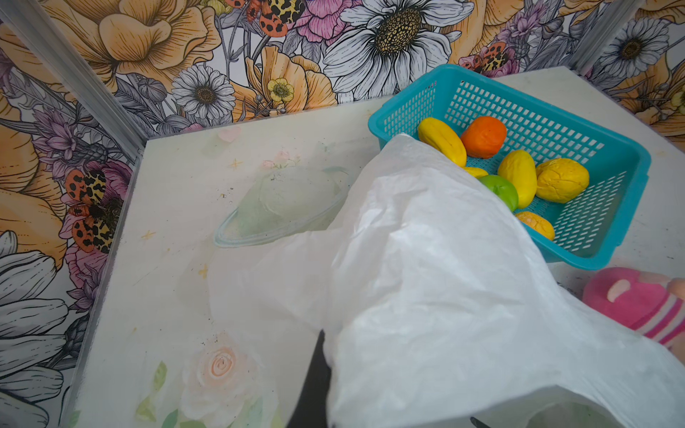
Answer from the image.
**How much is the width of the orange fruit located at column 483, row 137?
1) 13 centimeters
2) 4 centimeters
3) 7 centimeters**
3

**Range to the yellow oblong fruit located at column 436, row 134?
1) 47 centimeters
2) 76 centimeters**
1

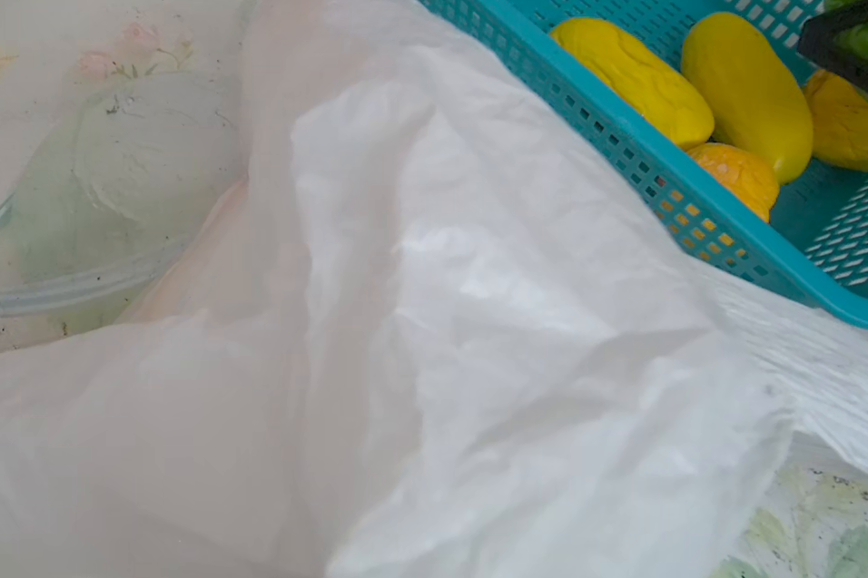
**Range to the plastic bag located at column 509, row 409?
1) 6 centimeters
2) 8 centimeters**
2

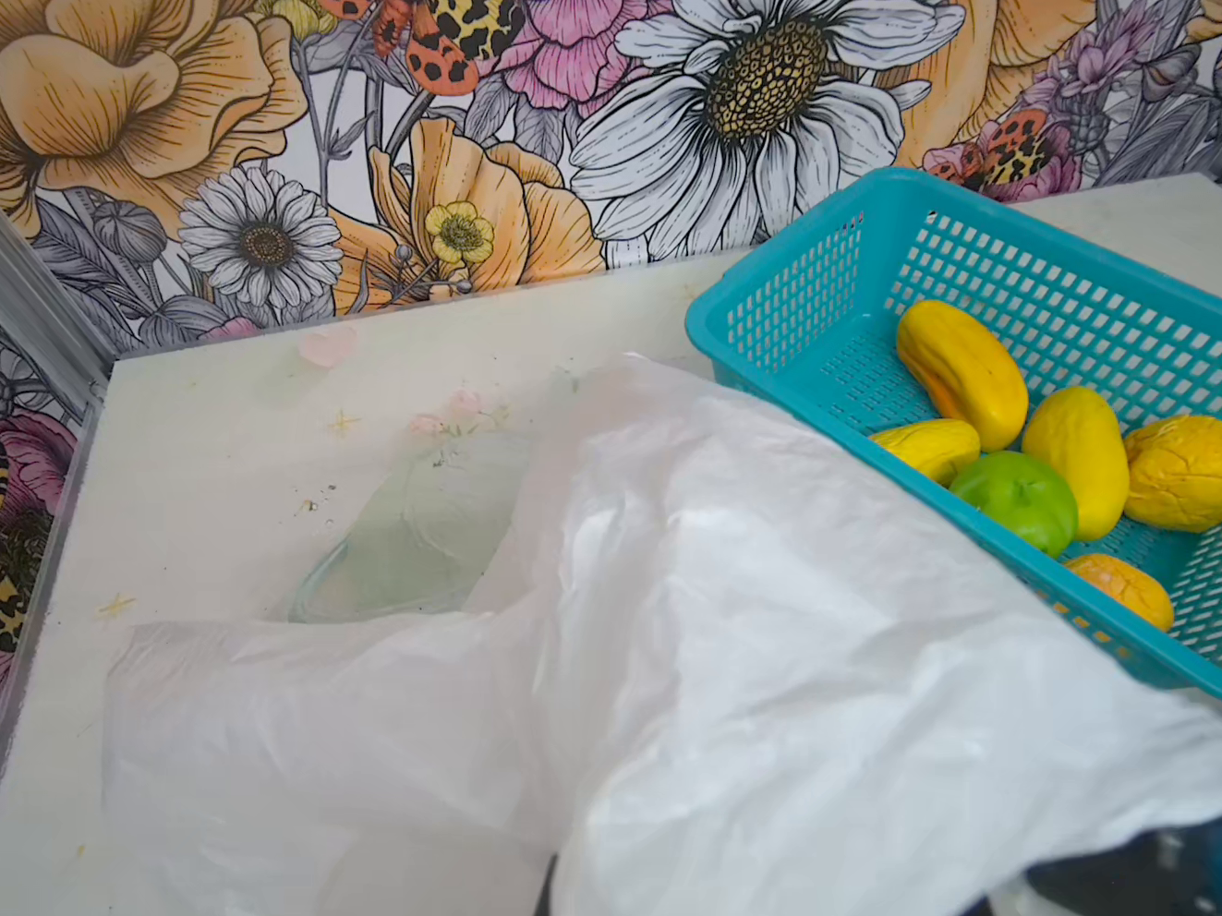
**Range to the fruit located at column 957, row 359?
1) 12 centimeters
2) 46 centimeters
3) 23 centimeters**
2

